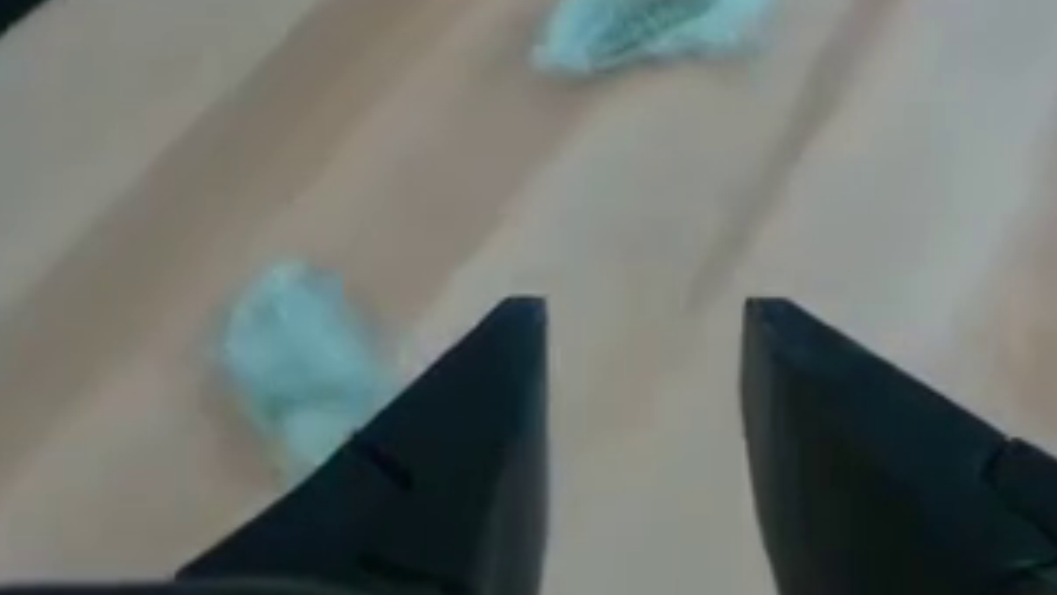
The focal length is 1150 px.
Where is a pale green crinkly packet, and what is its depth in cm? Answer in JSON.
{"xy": [624, 19], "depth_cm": 27.3}
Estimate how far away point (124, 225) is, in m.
0.24
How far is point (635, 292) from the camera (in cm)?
22.6
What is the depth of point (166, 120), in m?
0.26
